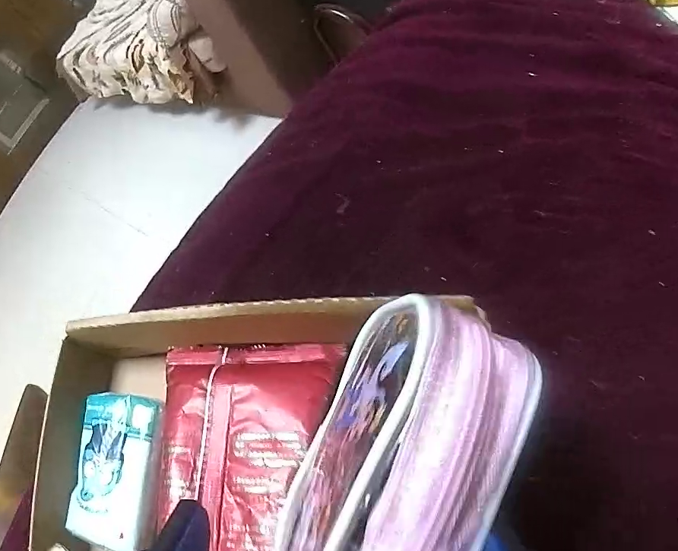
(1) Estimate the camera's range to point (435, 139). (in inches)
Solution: 9.5 in
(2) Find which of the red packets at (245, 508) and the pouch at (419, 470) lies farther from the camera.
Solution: The red packets
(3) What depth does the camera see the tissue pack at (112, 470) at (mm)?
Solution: 186 mm
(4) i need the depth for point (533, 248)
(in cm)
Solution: 19.8 cm
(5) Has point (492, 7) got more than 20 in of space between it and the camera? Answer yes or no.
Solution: No
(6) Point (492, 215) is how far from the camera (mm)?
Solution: 212 mm
